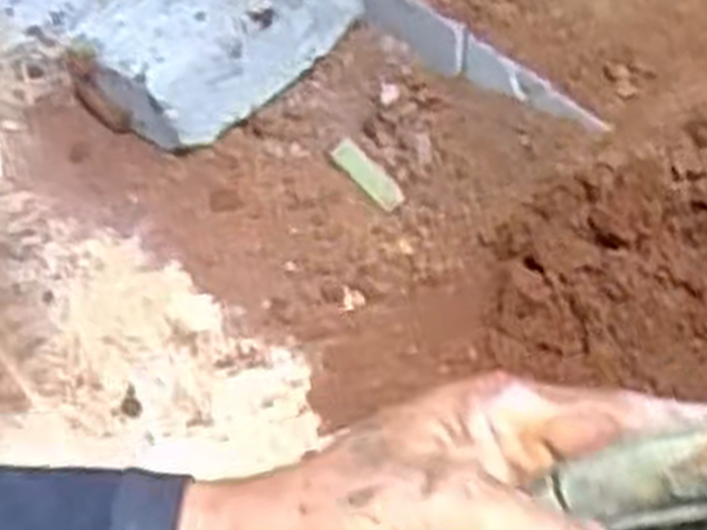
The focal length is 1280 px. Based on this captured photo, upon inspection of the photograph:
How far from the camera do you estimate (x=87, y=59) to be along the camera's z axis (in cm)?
98.5

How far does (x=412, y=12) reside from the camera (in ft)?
3.347

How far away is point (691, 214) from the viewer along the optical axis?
2.585 feet

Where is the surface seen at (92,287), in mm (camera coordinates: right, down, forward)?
(-181, 15, 919)

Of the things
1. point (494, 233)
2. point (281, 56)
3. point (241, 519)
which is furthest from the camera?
point (281, 56)

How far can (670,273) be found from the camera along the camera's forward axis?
2.568 ft

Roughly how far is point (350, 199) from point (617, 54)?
22.6cm

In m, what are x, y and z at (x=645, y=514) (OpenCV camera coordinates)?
(0.081, 0.069, 0.351)

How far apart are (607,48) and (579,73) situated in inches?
1.38

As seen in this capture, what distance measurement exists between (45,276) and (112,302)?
0.205 ft

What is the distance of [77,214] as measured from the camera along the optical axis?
0.973 metres

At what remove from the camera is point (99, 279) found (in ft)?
3.032

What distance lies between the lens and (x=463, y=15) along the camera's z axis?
3.241ft

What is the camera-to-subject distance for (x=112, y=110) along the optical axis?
1.000 m

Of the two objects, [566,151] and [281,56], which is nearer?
[566,151]

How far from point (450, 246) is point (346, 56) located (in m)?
0.200

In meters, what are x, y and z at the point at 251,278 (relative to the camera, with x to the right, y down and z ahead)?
(-0.071, 0.009, 0.923)

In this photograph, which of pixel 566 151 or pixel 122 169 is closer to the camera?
pixel 566 151

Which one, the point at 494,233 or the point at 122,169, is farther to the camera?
the point at 122,169

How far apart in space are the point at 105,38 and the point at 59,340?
0.266m

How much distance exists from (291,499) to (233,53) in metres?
0.670

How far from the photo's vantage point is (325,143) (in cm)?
100.3

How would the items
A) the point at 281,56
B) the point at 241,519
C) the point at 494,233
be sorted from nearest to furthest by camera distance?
the point at 241,519 → the point at 494,233 → the point at 281,56
